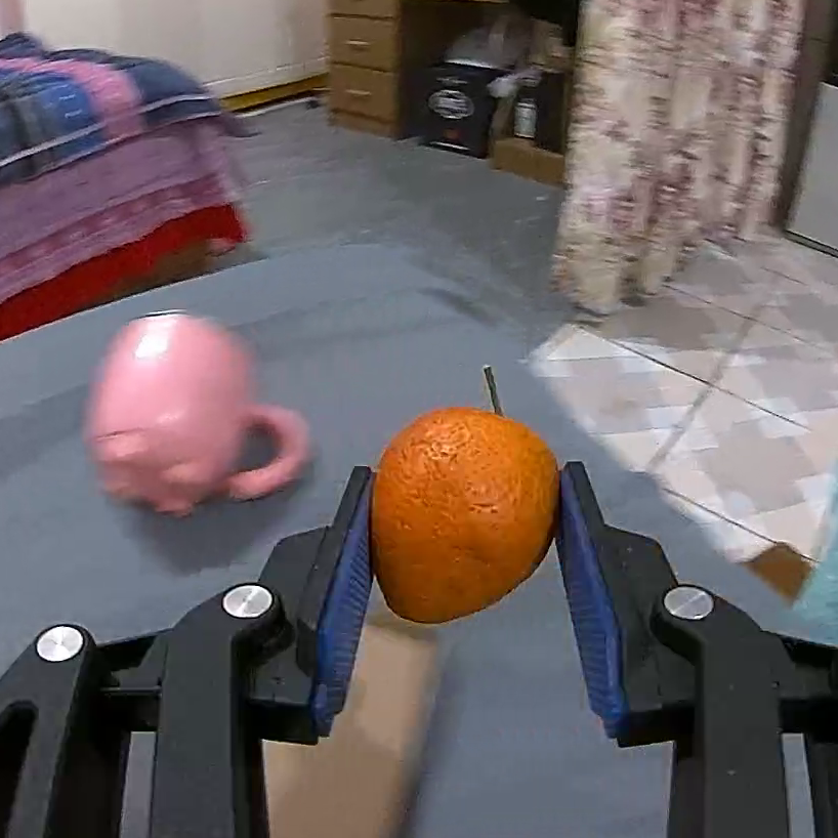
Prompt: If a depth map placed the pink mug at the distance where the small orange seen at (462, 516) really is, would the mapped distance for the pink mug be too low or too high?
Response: too low

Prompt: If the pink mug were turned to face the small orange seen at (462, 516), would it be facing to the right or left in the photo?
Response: right

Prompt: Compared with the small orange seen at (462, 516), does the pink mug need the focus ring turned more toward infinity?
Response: yes

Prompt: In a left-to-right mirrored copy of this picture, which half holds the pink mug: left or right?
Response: right

